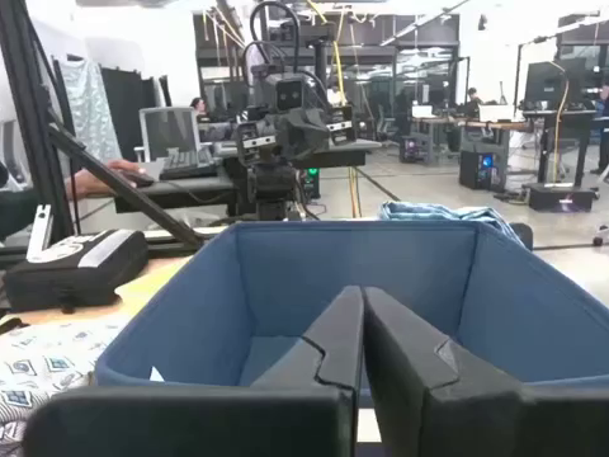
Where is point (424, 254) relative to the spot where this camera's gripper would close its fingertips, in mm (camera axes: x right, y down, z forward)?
(111, 9, 322)

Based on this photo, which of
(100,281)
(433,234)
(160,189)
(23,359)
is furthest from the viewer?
(160,189)

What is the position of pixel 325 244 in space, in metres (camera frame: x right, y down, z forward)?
(0.023, 0.017, 0.437)

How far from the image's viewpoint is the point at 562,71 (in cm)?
346.2

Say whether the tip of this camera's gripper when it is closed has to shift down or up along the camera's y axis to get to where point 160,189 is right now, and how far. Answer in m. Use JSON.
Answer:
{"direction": "up", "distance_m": 0.116}

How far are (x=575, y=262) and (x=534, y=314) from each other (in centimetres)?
282.3

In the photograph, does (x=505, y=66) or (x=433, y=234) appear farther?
(x=505, y=66)

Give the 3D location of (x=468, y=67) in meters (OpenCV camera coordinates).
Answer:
(2.065, -2.011, 5.040)

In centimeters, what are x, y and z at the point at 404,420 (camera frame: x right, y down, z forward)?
(1.8, 3.6, 7.5)

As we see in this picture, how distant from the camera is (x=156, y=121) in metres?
3.739

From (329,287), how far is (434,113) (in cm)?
535.7

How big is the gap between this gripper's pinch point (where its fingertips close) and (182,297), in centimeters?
23.7

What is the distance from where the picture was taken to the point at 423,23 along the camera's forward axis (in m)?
5.072

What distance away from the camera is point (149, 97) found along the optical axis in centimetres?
519.9

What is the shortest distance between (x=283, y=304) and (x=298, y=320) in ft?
0.085

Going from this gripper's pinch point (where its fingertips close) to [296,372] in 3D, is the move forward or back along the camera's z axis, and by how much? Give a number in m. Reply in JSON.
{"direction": "back", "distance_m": 0.046}

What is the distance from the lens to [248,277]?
45.2 cm

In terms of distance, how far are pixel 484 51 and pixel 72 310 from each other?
18.177 feet

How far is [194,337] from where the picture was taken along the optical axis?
1.079 ft

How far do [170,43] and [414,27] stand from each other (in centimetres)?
300.1

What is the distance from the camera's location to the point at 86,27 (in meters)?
4.944

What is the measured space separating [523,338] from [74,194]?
74.1 cm

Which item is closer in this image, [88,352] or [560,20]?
[88,352]

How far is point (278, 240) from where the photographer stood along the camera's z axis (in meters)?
0.438

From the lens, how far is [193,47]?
5097 mm

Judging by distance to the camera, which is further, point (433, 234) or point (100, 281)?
point (100, 281)

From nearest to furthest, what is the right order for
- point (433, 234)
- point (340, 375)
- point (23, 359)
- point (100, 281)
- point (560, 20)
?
point (340, 375) < point (23, 359) < point (433, 234) < point (100, 281) < point (560, 20)
